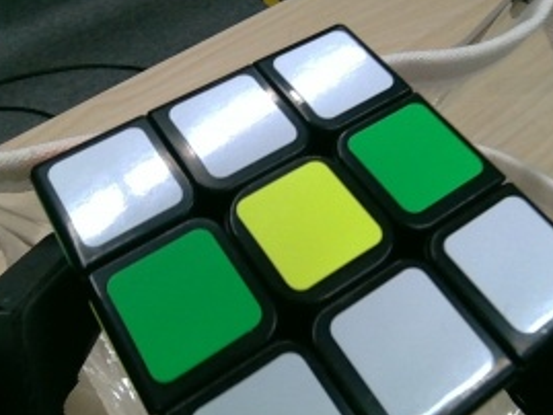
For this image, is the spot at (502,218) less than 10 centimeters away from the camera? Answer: Yes.
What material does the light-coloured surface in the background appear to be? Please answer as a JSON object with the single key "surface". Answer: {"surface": "wood"}
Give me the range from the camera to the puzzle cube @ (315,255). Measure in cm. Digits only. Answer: 6.6
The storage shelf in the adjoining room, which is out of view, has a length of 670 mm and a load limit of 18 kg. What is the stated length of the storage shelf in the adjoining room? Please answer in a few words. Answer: 670 mm
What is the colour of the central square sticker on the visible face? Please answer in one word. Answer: Yellow
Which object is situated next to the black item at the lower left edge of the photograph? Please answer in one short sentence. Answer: A puzzle cube is next to the black item.
